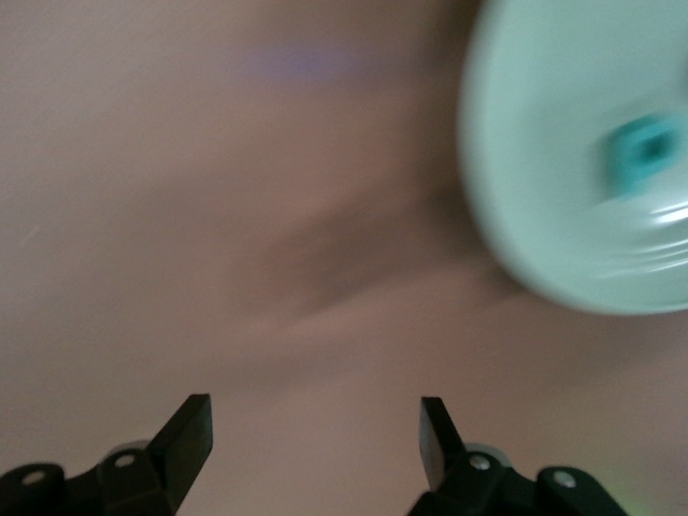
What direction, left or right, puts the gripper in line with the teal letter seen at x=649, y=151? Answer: right
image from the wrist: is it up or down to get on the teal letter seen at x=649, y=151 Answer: up
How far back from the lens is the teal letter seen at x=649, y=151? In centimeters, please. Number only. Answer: 16.7
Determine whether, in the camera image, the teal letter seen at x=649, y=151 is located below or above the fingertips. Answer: above
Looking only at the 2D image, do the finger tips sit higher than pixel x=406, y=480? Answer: yes
